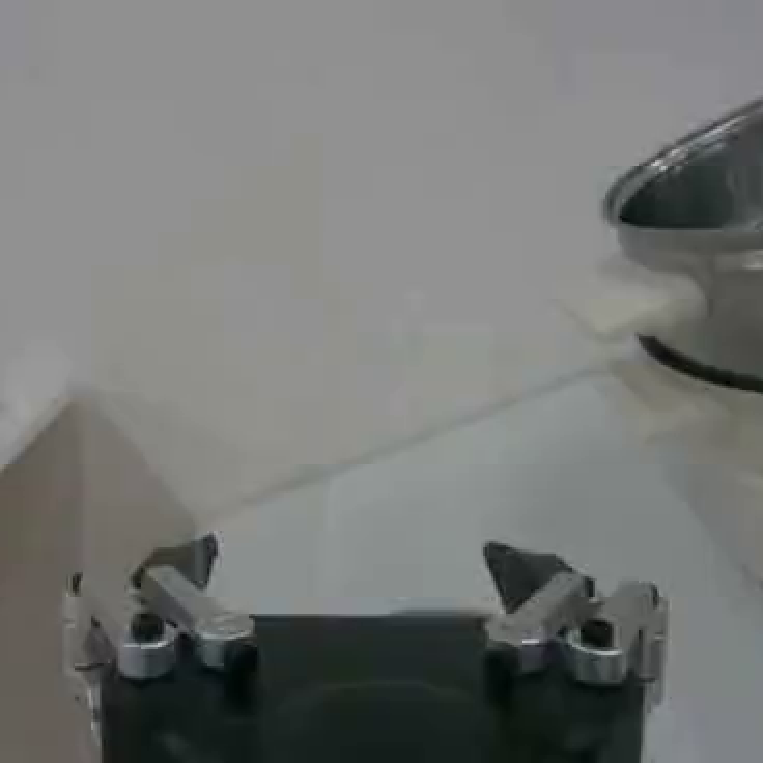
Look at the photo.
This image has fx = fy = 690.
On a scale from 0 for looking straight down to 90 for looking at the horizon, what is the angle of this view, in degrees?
69 degrees

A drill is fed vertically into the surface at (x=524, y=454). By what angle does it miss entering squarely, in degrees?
0 degrees

